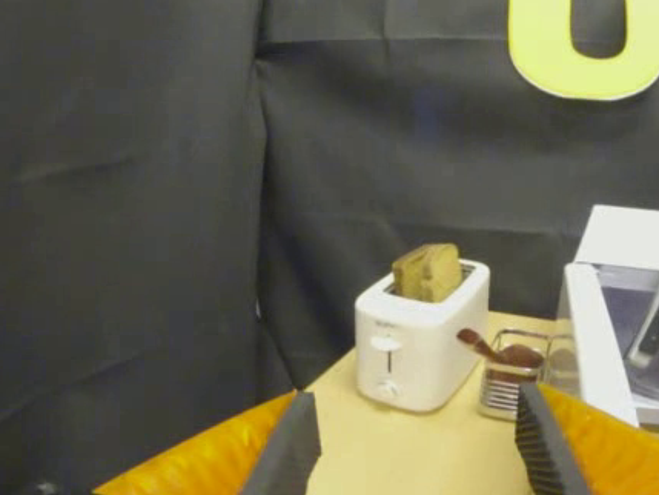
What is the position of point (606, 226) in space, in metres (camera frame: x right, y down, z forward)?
(0.378, -0.024, 0.598)

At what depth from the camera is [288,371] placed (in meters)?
1.210

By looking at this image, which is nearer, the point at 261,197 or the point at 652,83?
the point at 652,83

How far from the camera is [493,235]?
35.92 inches

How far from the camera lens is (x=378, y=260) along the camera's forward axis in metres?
1.023

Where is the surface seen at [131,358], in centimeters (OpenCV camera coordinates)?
(-36.9, 23.8, 83.6)

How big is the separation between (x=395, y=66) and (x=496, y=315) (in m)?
0.591

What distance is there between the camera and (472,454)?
541 mm

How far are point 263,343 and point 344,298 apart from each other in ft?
0.784

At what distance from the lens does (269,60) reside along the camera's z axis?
3.280 feet

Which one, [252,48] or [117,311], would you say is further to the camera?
[252,48]

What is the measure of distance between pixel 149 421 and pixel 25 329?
337 millimetres

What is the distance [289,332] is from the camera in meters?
1.168

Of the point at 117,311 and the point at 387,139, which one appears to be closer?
the point at 117,311

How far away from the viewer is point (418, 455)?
21.58 inches

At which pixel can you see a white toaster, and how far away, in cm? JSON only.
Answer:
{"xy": [420, 342], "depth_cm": 57.7}

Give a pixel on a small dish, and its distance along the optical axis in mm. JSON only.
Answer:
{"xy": [510, 348], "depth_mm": 591}

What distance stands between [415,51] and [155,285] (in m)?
0.705

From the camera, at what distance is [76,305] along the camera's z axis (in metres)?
0.738
